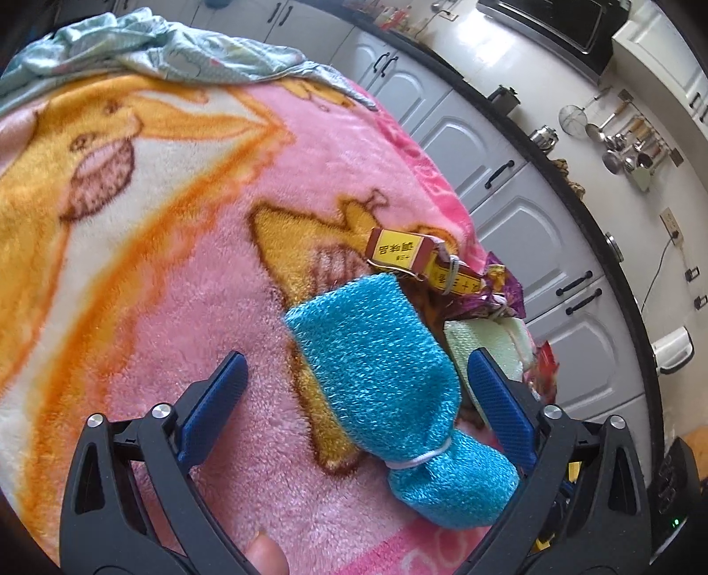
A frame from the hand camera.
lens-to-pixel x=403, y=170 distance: 32.0 centimeters
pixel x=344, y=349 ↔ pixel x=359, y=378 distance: 1.3 centimeters
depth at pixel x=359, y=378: 10.4 centimeters
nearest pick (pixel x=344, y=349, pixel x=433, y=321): Pixel x=344, y=349
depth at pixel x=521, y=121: 101.1 centimeters
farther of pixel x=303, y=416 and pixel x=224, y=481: Pixel x=303, y=416
